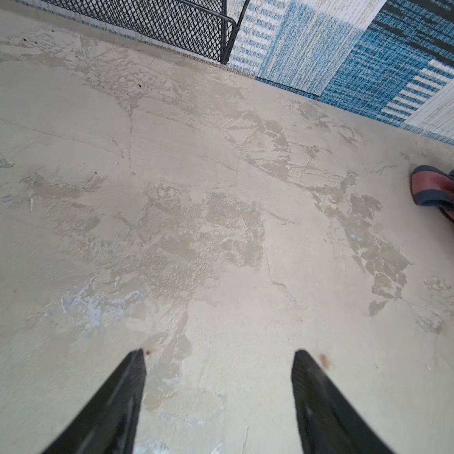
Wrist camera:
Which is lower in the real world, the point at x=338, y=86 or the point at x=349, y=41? The point at x=338, y=86 is lower.
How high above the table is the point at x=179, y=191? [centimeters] Its height is 0.0 centimeters.
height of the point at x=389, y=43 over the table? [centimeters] It's 9.7 centimeters up.
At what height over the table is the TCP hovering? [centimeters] The tips are 14.9 centimeters up.
